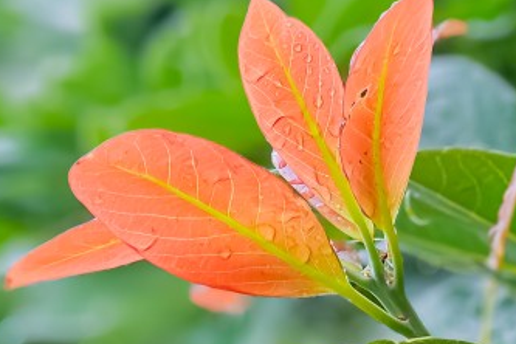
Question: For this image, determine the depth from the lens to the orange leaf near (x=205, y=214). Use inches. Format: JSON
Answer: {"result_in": 17.2}

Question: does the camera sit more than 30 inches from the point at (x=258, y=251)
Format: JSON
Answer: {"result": false}

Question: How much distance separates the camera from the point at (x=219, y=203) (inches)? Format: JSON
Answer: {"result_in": 17.2}

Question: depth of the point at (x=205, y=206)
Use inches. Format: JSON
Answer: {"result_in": 17.2}

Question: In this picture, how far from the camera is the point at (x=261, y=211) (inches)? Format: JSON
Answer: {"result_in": 17.2}

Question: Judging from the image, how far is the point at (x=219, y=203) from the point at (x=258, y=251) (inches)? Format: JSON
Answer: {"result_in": 0.5}

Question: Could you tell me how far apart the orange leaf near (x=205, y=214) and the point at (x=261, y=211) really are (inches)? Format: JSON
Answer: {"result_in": 0.5}

